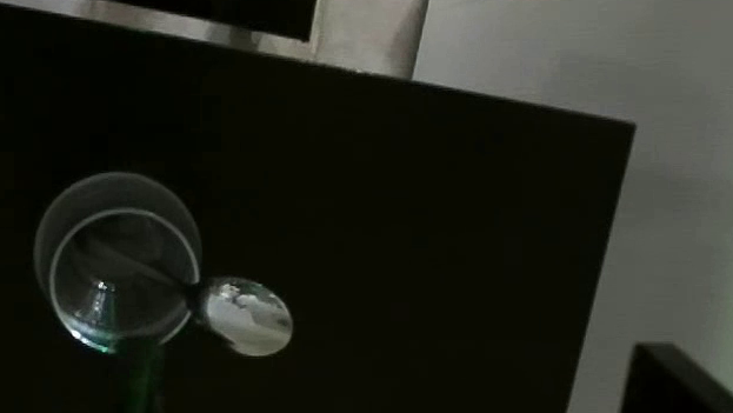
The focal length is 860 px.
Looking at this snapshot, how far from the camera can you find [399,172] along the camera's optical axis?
21.40 inches

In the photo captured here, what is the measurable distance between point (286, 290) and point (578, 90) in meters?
0.519

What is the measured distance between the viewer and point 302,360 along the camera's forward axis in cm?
54.1

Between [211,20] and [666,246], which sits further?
[211,20]

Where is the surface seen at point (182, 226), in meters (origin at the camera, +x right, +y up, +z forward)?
(-0.099, -0.010, 0.456)

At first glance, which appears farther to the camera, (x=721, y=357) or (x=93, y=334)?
(x=721, y=357)

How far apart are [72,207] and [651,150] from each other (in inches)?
22.32

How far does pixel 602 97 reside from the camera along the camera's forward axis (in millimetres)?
908

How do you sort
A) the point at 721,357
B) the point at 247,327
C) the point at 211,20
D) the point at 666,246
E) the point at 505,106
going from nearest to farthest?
the point at 247,327, the point at 505,106, the point at 721,357, the point at 666,246, the point at 211,20

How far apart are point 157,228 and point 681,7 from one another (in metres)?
0.568

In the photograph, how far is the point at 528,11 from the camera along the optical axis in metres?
1.053

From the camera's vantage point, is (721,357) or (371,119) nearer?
(371,119)

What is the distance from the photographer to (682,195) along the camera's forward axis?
78.7 cm

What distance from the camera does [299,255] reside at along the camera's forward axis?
529 mm

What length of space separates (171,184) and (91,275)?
0.080 m

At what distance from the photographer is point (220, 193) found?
50.8 centimetres

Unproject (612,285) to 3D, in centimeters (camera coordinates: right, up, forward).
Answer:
(22.4, -7.5, 84.8)

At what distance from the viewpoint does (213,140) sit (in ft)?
1.648

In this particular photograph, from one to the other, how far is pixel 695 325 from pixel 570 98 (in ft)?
0.987

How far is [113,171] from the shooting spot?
0.485 meters

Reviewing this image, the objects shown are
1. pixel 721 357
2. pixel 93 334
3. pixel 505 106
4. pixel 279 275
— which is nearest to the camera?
pixel 93 334

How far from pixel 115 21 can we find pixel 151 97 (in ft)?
2.185

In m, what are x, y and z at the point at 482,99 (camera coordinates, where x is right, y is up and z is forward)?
(0.069, 0.065, 0.557)
